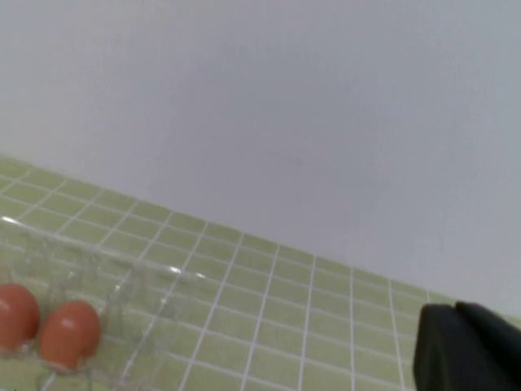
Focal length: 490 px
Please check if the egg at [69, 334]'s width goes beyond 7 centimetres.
No.

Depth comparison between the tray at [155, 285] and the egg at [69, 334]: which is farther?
Probably the tray.

